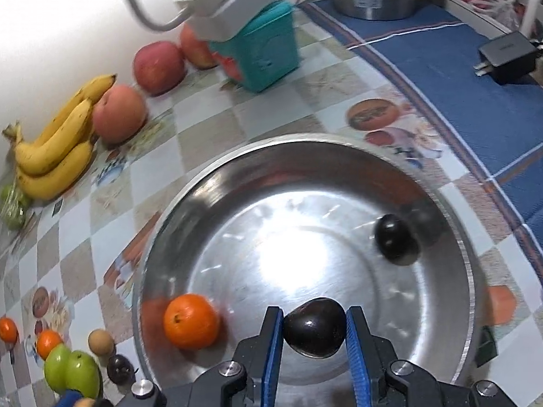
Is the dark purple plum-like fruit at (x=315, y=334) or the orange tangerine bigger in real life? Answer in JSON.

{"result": "orange tangerine"}

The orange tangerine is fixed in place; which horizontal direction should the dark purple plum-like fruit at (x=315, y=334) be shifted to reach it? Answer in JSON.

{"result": "left"}

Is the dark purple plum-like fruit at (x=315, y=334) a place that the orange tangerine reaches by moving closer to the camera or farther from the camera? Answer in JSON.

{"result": "closer"}

